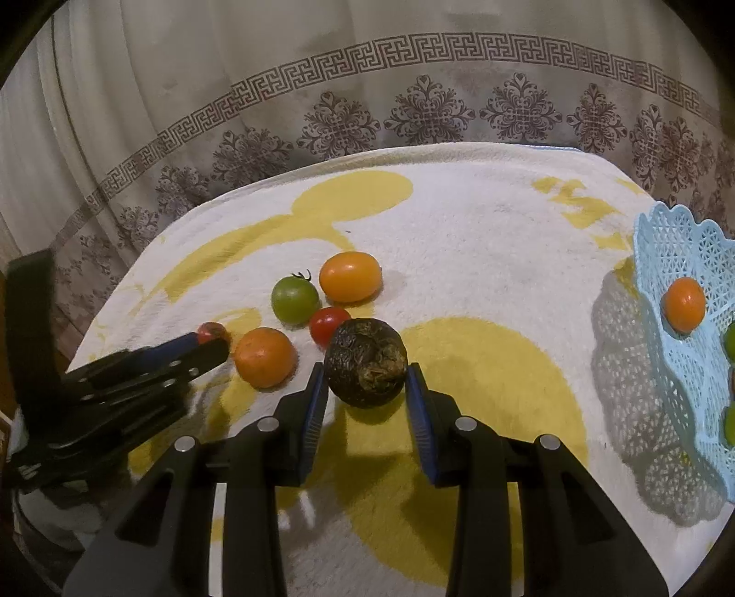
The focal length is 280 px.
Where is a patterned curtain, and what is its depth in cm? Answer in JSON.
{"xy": [367, 101], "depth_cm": 36.2}
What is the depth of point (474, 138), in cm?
39.0
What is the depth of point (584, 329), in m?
0.134
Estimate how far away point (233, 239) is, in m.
0.303
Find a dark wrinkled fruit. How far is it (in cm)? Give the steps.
Position in the image: (365, 368)
Endpoints: (356, 407), (375, 319)
Size in pixels = sqrt((375 - 356)**2 + (407 - 319)**2) = 90 px
True size ~ 4.1 cm
Distance = focal length * true size / size in pixels = 280 * 4.1 / 90 = 12.8 cm
